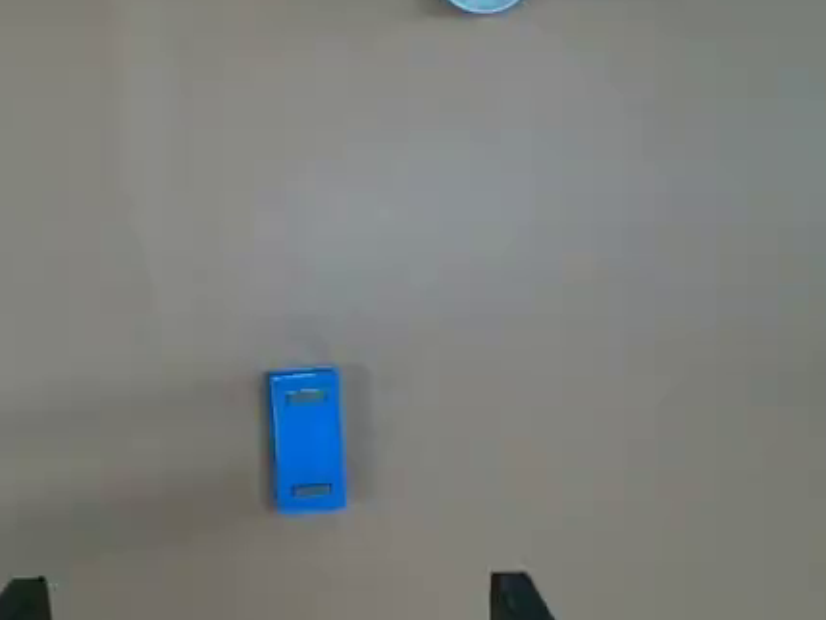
Distance from the claw tips to the blue eraser seen at [305, 395] is estimated at 16.0 inches.
